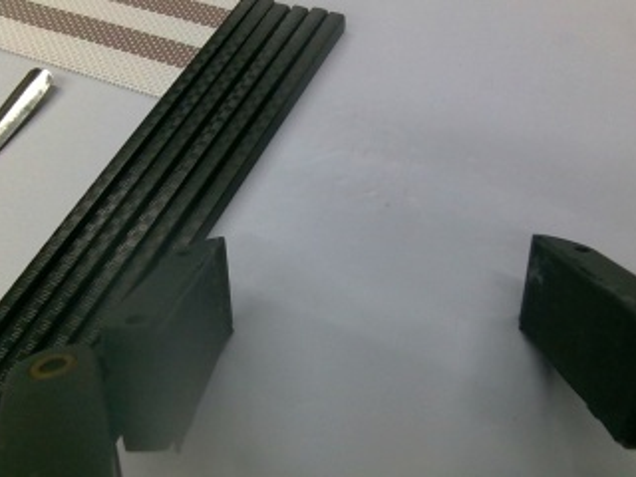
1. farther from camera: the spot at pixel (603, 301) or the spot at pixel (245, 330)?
The spot at pixel (245, 330), it's more distant.
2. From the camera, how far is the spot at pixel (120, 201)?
It's 12.0 cm away.
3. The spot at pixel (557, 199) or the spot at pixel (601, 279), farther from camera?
The spot at pixel (557, 199), by depth.
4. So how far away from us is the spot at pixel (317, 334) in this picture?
About 10.4 cm.
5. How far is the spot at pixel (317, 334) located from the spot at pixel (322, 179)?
About 4.5 cm, straight-line.
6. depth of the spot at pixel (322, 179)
About 12.4 cm from the camera.
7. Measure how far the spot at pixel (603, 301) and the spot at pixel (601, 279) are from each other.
Around 0.4 cm, point to point.
